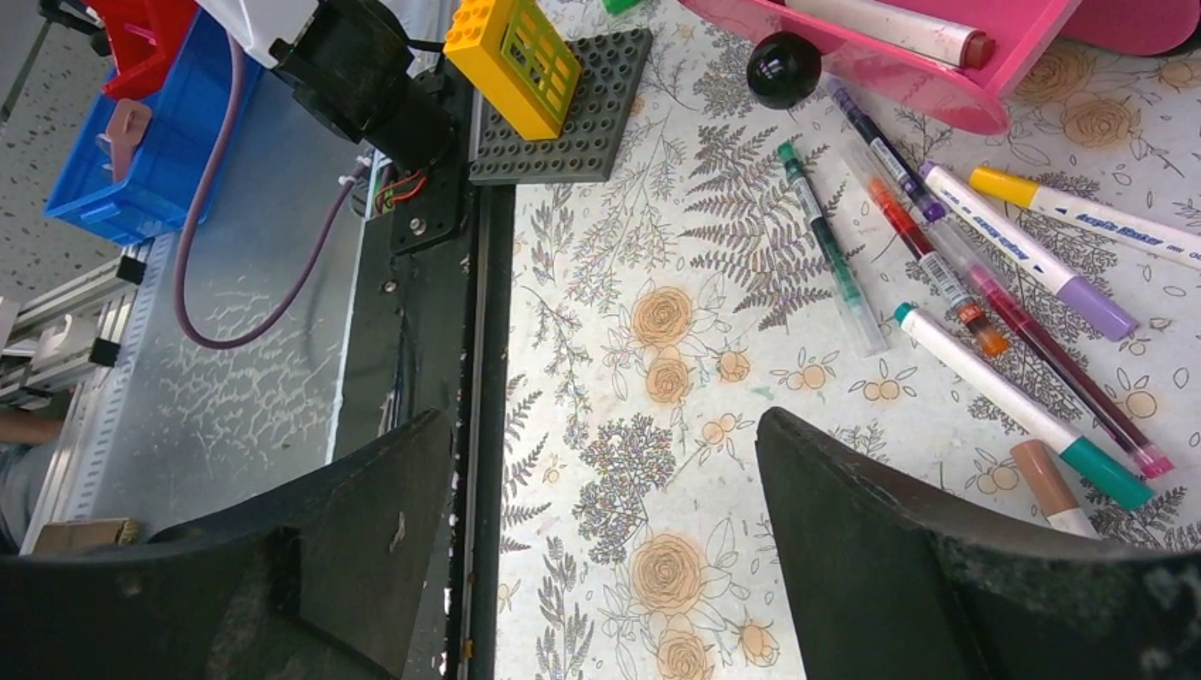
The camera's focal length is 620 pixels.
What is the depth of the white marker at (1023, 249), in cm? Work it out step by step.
Physical size ≈ 12.1 cm
Edge pixels: (922, 168), (1128, 333)
Size in the image = √((1128 − 922)² + (333 − 168)²) = 264 px
Depth = focal length × physical size ÷ size in the image = 620 × 12.1 ÷ 264 = 28.4 cm
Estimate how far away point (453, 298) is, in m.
0.462
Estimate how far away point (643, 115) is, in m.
0.439
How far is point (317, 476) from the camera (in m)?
0.099
